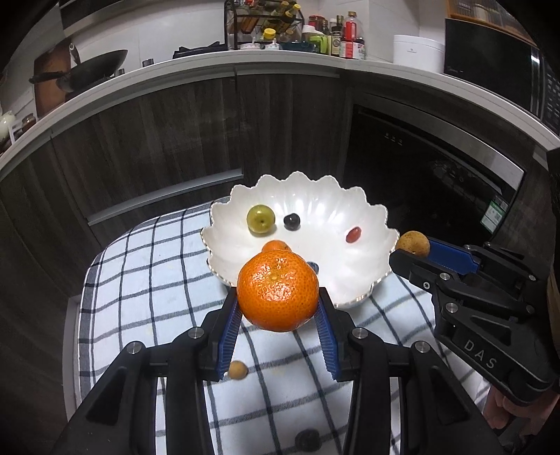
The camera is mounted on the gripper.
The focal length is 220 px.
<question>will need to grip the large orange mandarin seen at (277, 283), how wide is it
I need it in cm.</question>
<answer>4.1</answer>
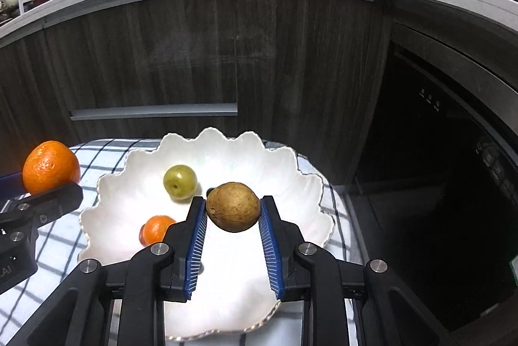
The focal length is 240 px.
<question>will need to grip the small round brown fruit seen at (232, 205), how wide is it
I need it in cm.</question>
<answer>2.5</answer>
